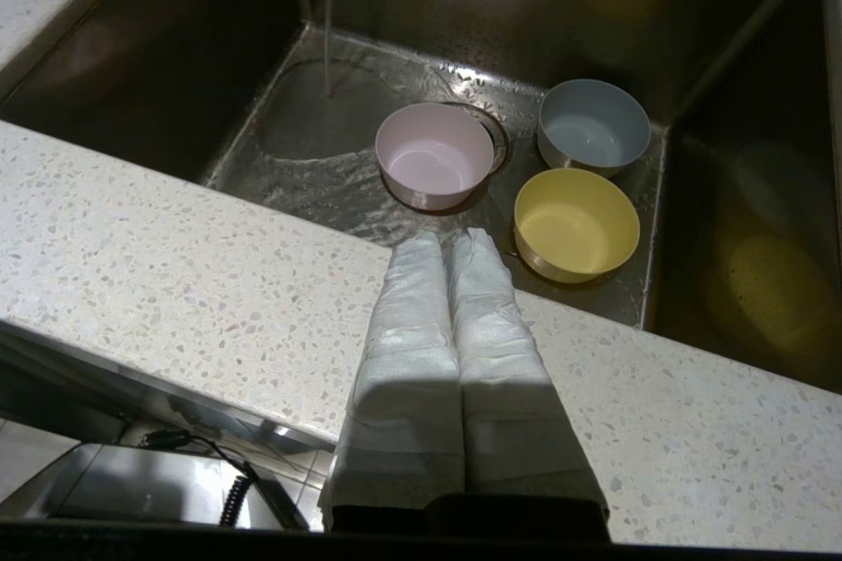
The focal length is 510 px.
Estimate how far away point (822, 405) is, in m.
0.226
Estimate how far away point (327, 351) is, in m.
0.229
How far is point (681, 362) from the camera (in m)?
0.236
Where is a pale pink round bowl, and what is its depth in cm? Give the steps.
Pixel: (434, 149)
Endpoints: (389, 116), (472, 191)
Size in the image = √((472 - 389)² + (191 - 116)²) = 112 px
True size ≈ 12.1 cm
Depth = focal length × true size / size in the image = 510 × 12.1 / 112 = 55.1 cm
